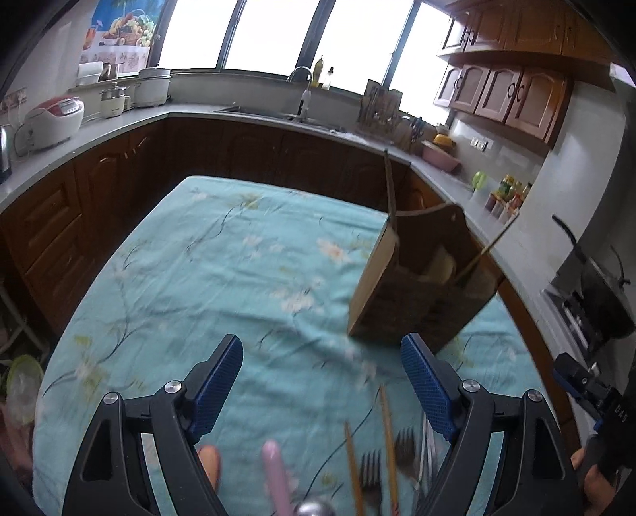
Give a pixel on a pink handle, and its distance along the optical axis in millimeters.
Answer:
(276, 476), 152 millimeters

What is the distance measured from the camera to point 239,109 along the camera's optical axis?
132.3cm

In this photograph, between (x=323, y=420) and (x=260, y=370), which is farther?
(x=260, y=370)

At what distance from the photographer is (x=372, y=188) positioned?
1354mm

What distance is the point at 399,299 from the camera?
0.834ft

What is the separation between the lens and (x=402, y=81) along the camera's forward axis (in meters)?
1.466

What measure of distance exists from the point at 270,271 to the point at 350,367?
17.4 cm

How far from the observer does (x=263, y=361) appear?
24.1cm

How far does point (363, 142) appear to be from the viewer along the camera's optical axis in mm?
1205

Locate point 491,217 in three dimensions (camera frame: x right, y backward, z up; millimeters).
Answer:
(790, -922, 251)

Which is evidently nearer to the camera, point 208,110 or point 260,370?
point 260,370

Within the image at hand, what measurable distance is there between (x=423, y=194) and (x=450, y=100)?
2.991 feet

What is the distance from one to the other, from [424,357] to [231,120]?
54.03 inches

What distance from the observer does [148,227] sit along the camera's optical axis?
33.2 cm

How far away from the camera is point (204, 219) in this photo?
0.388 m

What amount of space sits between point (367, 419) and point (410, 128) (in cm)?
179.0

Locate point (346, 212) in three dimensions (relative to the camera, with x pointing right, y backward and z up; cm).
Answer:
(5.6, -54.7, 13.5)

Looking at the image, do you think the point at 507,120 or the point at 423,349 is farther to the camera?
the point at 507,120
